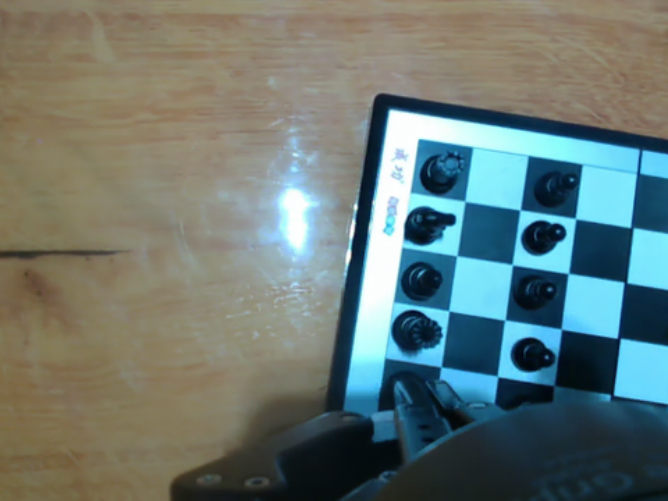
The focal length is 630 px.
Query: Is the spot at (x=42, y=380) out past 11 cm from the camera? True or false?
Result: true
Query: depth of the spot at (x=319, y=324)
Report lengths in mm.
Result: Looks like 263 mm.
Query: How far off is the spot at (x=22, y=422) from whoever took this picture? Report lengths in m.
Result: Depth: 0.252 m.
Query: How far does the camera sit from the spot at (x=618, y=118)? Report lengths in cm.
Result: Looks like 27.9 cm.
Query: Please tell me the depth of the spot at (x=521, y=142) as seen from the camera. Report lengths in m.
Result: 0.260 m from the camera.
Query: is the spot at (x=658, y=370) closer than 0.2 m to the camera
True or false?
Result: false
